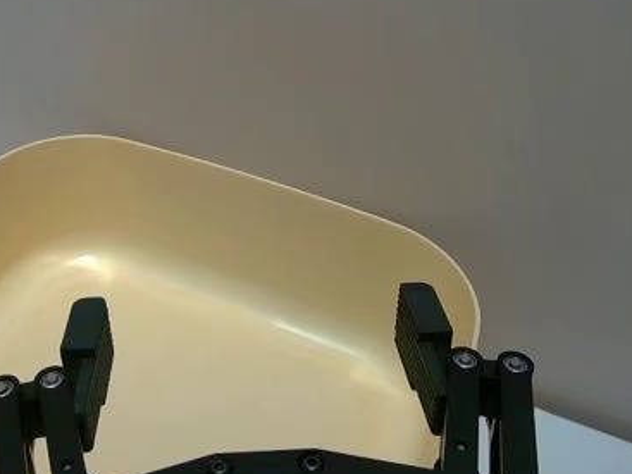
Input: Can you tell how far the surface at (312, 38) is from the camera? Answer in cm.
Output: I'd estimate 26.8 centimetres.
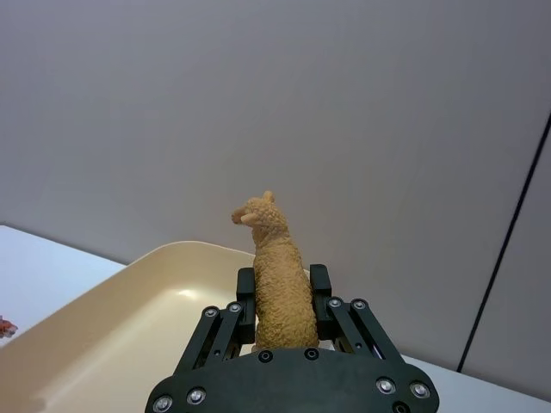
Input: Can you tell how far the yellow toy at (274, 245) is from the camera? Answer in cm.
Output: I'd estimate 17.2 centimetres.
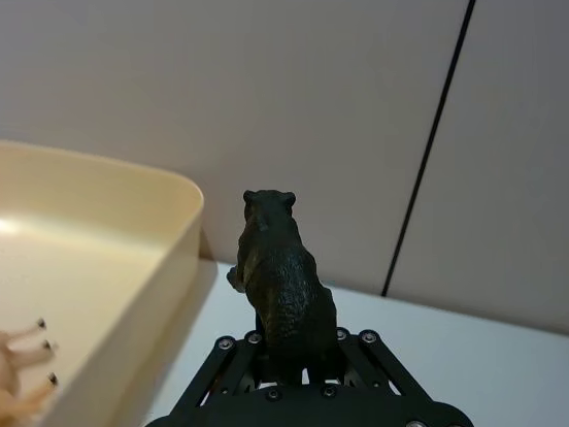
Input: Can you tell how far the surface at (273, 34) is from the camera? Answer in cm.
Output: I'd estimate 26.2 centimetres.
